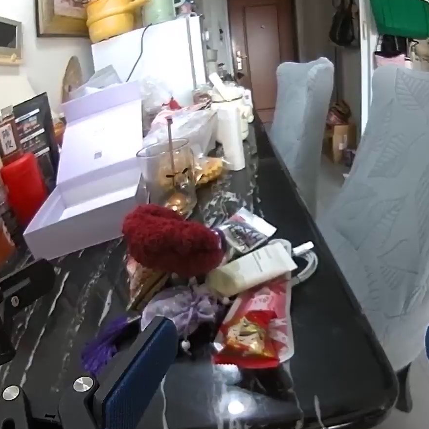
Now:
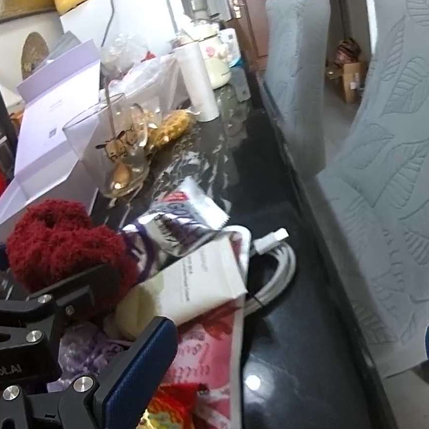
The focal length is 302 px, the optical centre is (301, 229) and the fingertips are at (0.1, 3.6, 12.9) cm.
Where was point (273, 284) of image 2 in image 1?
[305, 271]
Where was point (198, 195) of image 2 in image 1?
[252, 218]
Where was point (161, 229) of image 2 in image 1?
[233, 234]
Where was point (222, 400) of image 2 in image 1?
[282, 325]
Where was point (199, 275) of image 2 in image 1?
[265, 260]
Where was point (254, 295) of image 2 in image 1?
[296, 275]
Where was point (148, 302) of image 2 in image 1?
[229, 276]
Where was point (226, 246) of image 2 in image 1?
[281, 246]
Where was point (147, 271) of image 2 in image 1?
[221, 260]
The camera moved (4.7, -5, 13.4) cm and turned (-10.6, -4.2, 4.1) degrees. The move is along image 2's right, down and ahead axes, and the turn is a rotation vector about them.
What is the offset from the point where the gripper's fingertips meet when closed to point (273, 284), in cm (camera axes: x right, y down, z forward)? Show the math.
Match in image 1: (305, 271)
Lens distortion: small
Without the rotation = (305, 271) rotated by (10.6, 4.2, -4.1) degrees = (328, 214)
Disparity in y = 214 - 284 = -70 px
Pixels from centre = 214 - 229 = -15 px
Depth = (focal length · move down - pixels from centre · move ahead) / disparity = (302 · (-5) - (-15) · 13.4) / (-70) = (-1510 - (-201)) / (-70) = -1309 / (-70) = 18.7 cm
Right of the camera = (x - centre x) · depth / focal length = (273 - 301) · 18.7 / 302 = -1.7 cm
Down from the camera = (y - centre y) · depth / focal length = (284 - 229) · 18.7 / 302 = 3.4 cm
From the fingertips = (right, down, depth) - fingertips = (-1.7, 3.4, 18.7) - (0.1, 3.6, 12.9) = (-1.8, -0.2, 5.8) cm
Between the fingers? no
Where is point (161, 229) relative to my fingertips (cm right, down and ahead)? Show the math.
Match in image 1: (233, 234)
Lens distortion: too large to triangulate
Depth by eye ≈ 18.8 cm
Right of the camera ≈ -9.5 cm
Down from the camera ≈ 0.0 cm
From the fingertips = (right, down, depth) - fingertips = (-9.5, 0.0, 18.8) - (0.1, 3.6, 12.9) = (-9.6, -3.6, 5.9) cm
Between the fingers? no
